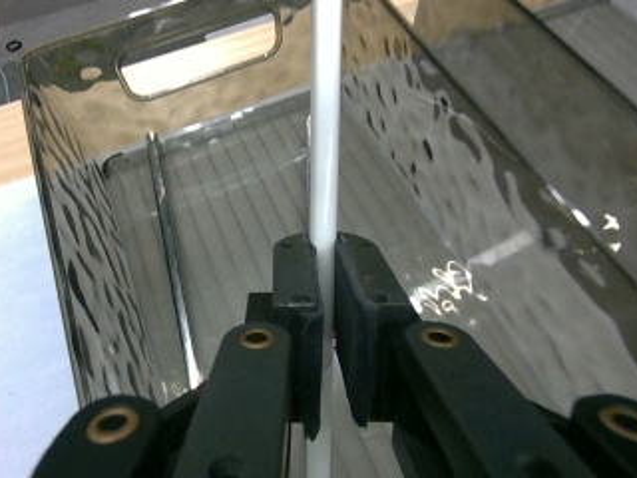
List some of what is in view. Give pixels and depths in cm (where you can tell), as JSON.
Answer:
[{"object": "metal chopstick", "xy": [166, 247], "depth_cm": 21.2}, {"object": "white chopstick", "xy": [323, 150]}]

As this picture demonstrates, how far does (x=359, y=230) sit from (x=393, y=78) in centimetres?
7.3

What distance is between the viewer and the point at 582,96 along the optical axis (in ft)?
0.565

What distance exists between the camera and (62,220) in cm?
14.4

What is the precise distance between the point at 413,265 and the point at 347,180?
0.057 metres

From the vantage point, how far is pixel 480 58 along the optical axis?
0.217 meters

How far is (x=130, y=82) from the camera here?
0.688 ft

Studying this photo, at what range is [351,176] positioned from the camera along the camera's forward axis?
0.763 feet

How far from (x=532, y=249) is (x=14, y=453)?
21.7 centimetres

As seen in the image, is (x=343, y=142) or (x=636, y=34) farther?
(x=636, y=34)

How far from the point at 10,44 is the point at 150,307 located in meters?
1.572

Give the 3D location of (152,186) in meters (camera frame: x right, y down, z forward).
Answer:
(-0.091, -0.029, 0.230)

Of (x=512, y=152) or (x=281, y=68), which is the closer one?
(x=512, y=152)

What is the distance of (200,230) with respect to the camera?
217 mm

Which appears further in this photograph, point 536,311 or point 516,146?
point 536,311

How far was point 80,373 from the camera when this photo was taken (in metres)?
0.100

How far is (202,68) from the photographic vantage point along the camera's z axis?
22.2 centimetres

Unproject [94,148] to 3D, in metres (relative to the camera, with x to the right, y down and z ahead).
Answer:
(-0.123, -0.050, 0.228)
